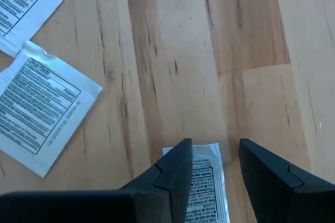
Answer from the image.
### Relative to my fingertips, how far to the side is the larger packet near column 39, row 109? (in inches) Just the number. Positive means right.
-3.9

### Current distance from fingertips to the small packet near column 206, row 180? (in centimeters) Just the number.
2.0

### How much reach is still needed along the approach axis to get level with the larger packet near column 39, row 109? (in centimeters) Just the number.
0.9

